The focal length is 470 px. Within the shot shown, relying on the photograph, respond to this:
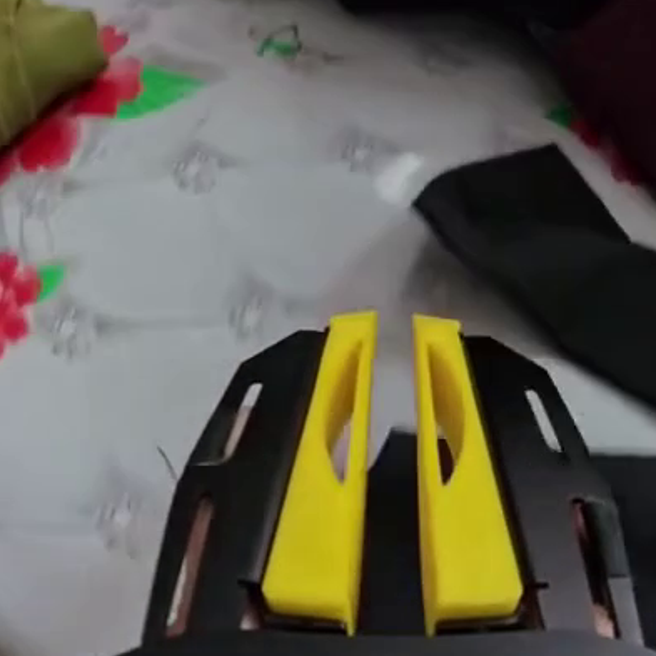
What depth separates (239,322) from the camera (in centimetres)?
32.2

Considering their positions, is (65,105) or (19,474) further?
(65,105)

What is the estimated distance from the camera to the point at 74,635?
23.9cm

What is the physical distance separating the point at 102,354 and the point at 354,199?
219 mm

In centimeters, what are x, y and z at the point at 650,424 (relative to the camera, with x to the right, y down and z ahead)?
(23.9, 7.5, 29.3)

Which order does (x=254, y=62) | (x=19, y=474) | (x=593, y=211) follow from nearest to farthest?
(x=19, y=474) < (x=593, y=211) < (x=254, y=62)

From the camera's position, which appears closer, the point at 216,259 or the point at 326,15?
the point at 216,259

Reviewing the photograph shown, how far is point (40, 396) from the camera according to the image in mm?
297

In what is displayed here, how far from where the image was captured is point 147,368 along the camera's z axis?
308mm

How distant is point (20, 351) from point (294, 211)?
0.231 metres

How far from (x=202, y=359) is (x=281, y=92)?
0.254 metres

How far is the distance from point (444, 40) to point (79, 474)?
0.519 metres

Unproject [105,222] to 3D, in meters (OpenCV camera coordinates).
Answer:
(-0.178, -0.081, 0.350)

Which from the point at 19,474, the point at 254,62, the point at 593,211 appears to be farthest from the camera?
the point at 254,62

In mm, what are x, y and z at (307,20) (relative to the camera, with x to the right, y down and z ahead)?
(-32, -328, 445)

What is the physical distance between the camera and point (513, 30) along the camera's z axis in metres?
0.455

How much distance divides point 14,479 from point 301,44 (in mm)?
454

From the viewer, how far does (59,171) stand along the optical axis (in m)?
0.368

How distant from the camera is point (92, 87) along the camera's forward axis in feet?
1.326

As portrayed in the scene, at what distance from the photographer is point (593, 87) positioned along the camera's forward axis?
14.41 inches

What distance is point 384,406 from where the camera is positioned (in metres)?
0.297

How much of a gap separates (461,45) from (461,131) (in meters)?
0.136

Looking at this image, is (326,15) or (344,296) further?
(326,15)
